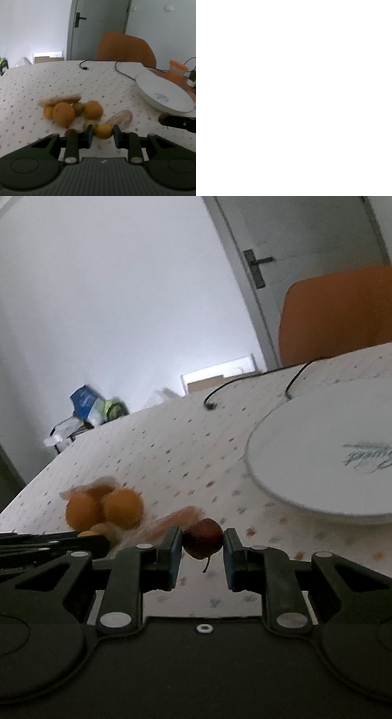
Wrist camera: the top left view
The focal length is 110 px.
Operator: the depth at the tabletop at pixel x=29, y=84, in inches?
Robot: 11.4
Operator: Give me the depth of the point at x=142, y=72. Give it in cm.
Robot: 47.7
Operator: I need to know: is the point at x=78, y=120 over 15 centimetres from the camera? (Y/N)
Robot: Y
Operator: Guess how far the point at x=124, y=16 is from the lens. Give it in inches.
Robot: 54.4
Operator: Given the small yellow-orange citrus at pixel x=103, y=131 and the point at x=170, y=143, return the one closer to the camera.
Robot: point at x=170, y=143
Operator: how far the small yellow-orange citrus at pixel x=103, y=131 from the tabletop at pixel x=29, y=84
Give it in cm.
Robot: 27.4
